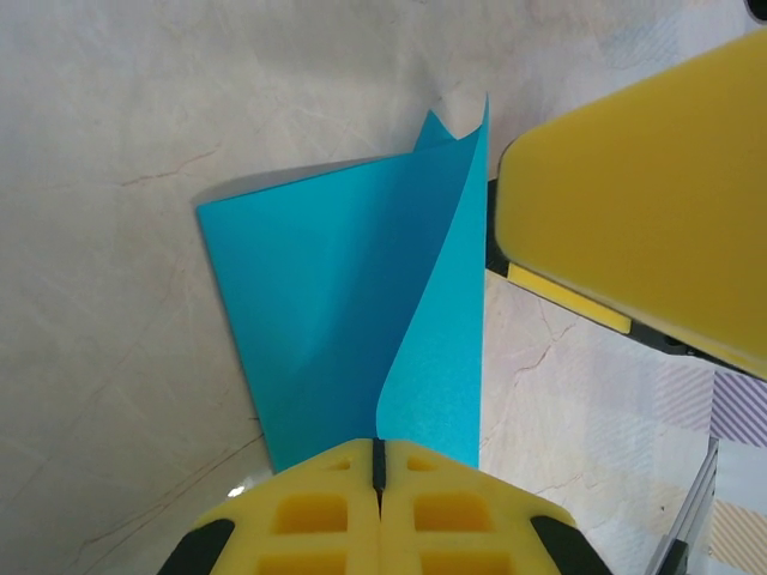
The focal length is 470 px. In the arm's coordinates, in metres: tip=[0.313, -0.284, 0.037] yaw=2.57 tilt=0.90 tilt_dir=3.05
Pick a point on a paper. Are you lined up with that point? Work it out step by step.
Paper: pixel (350, 268)
Where the gripper would land if it went straight down: (316, 441)
Offset right in the image: about 0.006 m
Offset up in the image: about 0.038 m
Image right, in the arm's axes = (cos(yaw), sin(yaw)) = (cos(2.57), sin(2.57)) = (-0.841, 0.541)
Image up, in the arm's axes = (-sin(yaw), cos(yaw)) = (-0.541, -0.841)
Move = offset right * image right + offset up * image up = 0.006 * (-0.841, 0.541) + 0.038 * (-0.541, -0.841) = (-0.026, -0.029) m
Goal = tip + move = (0.313, -0.284) + (-0.026, -0.029) = (0.287, -0.313) m
Distance to move = sqrt((-0.026)^2 + (-0.029)^2) = 0.039 m
Lined up (within 0.02 m)? 0.039 >= 0.02, so no
